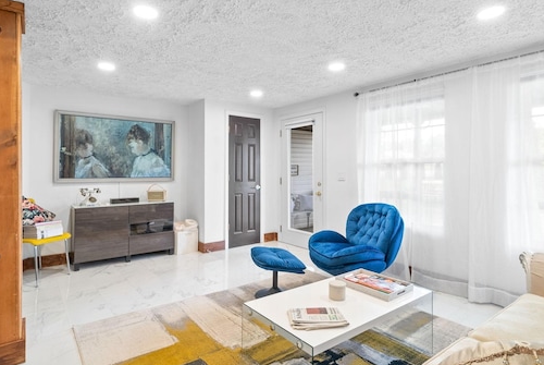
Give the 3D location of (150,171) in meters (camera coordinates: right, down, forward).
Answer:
(-1.89, -0.17, 4.90)

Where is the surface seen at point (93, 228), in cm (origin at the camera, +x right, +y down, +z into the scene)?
(-234, 60, 412)

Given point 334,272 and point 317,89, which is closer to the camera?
point 334,272

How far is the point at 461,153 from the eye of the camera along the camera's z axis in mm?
3269

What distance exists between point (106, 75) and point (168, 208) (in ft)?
6.56

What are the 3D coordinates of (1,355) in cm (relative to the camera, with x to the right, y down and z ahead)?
(-172, 110, 200)

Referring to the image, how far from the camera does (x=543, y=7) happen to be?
2.15 metres

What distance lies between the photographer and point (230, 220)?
17.1 feet

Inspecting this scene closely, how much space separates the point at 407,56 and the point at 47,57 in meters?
3.48

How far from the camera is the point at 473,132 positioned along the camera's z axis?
3139mm

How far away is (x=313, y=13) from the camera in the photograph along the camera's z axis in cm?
223

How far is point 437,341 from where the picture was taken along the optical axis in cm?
238

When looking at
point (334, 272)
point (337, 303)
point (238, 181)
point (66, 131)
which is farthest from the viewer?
point (238, 181)

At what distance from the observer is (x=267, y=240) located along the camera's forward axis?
5.69 metres

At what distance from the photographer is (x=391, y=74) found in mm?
3660

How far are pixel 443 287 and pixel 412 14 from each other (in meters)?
2.69

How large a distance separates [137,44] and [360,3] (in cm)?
187

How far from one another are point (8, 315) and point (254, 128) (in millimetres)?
4114

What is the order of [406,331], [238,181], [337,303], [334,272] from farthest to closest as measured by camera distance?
[238,181] > [334,272] > [406,331] > [337,303]

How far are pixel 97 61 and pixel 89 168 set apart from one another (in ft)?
5.82

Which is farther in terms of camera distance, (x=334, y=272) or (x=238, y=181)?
(x=238, y=181)

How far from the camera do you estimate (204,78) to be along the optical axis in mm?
3770

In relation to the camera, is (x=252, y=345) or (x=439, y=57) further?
(x=439, y=57)
